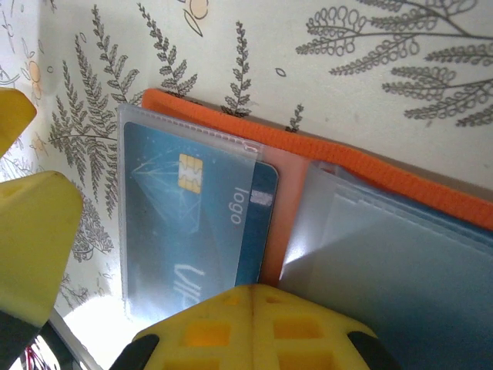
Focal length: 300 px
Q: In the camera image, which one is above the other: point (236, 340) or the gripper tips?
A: the gripper tips
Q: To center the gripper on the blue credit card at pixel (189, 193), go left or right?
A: left
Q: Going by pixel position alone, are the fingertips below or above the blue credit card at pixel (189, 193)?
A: below
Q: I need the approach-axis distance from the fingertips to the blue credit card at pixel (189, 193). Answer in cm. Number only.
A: 1.0
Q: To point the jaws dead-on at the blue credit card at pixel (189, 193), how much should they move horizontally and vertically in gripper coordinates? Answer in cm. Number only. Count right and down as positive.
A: (-1.9, -3.2)
